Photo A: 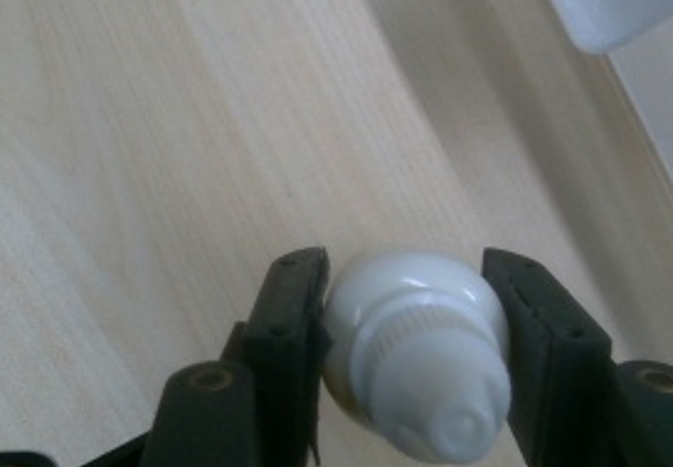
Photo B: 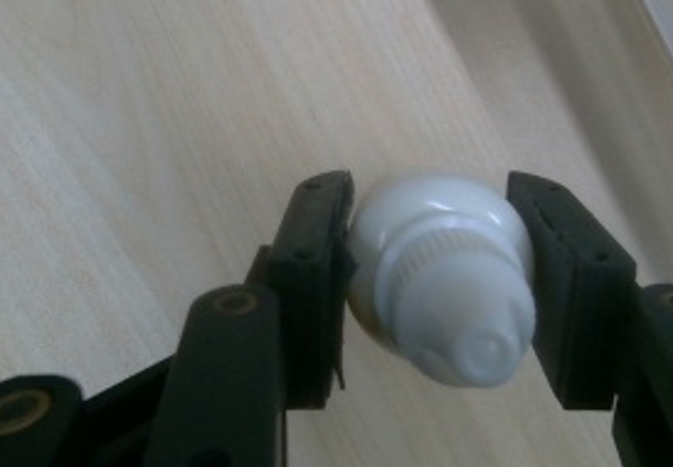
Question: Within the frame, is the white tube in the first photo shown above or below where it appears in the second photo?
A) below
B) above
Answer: A

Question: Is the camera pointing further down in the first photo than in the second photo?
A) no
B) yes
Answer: A

